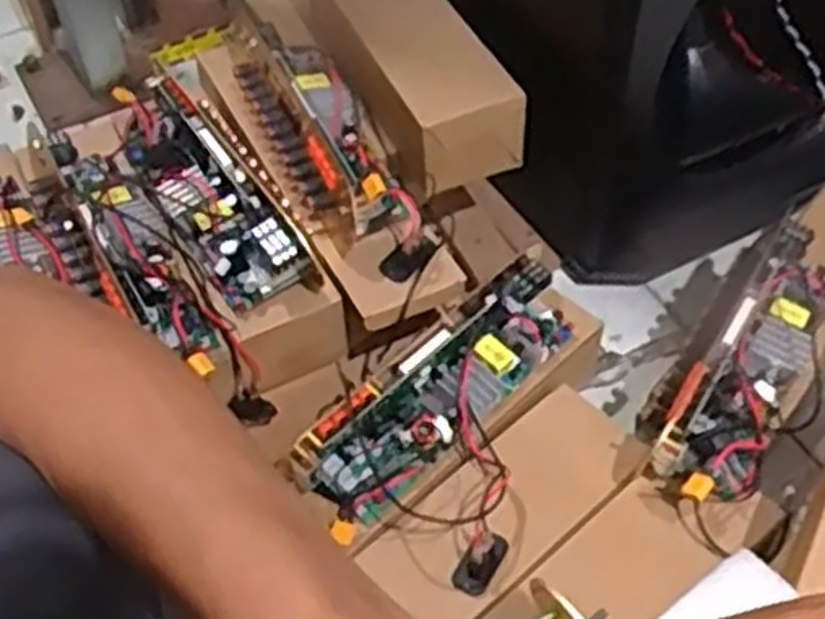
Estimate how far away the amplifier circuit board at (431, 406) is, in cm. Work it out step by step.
Opposite edges: (300, 482), (551, 281)
Real size ≈ 24.8 cm
Size in the image = √((551 − 300)² + (482 − 281)²) = 322 px
Focal length ≈ 990 px
Depth = focal length × real size / size in the image = 990 × 24.8 / 322 = 76.2 cm
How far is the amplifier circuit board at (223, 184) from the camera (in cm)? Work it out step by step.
Opposite edges: (156, 76), (312, 288)
Real size ≈ 21.5 cm
Size in the image = √((312 − 156)² + (288 − 76)²) = 263 px
Depth = focal length × real size / size in the image = 990 × 21.5 / 263 = 80.9 cm
